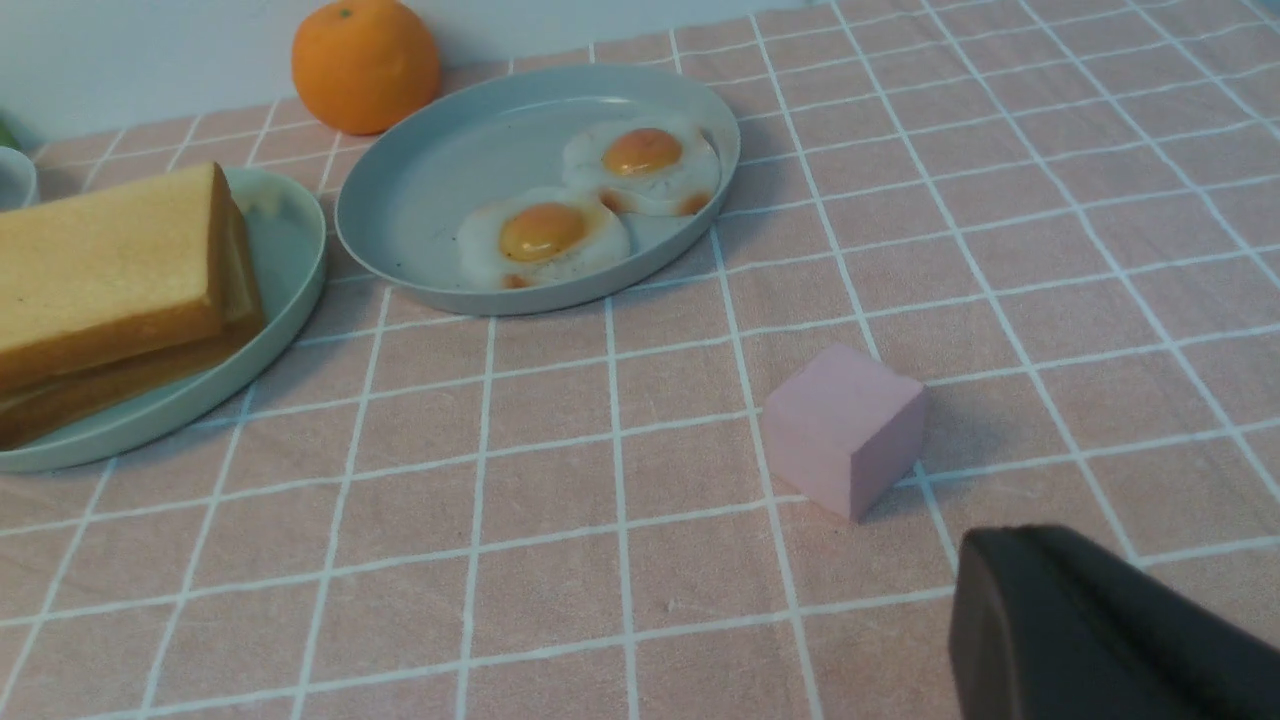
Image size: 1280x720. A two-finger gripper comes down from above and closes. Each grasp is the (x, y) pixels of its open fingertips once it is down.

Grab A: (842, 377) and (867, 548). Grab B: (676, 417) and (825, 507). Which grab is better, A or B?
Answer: A

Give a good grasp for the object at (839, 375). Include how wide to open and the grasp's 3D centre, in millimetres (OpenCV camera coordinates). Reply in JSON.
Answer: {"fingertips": [[735, 508], [943, 401]], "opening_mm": 78, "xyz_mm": [58, 24, 286]}

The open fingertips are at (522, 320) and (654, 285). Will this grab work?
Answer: No

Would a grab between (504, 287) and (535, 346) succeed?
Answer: Yes

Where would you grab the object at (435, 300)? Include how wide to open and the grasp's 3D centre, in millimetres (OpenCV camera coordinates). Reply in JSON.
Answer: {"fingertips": [[579, 263], [599, 346]], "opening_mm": 55, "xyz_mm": [-29, -30, 365]}

